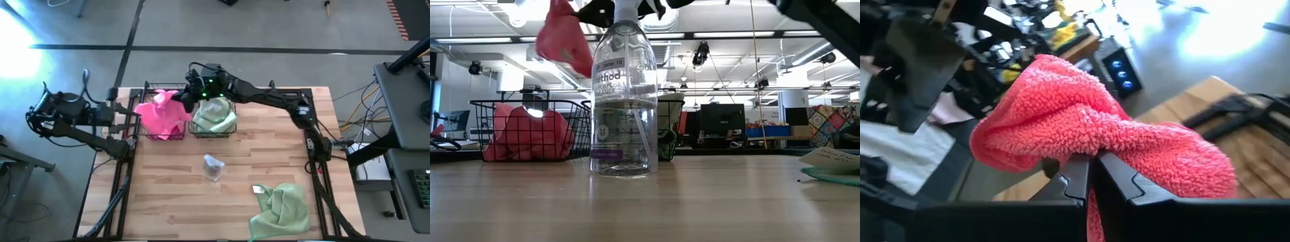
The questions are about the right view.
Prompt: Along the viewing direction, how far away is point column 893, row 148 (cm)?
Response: Approx. 247.8 centimeters

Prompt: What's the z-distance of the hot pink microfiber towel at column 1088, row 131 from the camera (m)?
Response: Approx. 0.094 meters

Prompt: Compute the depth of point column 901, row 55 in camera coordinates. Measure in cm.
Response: Approx. 18.1 centimeters

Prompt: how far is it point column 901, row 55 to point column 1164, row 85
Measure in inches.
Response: Approx. 82.5 inches

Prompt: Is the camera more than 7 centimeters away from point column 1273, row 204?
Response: No

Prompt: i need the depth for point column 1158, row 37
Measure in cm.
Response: Approx. 277.7 centimeters

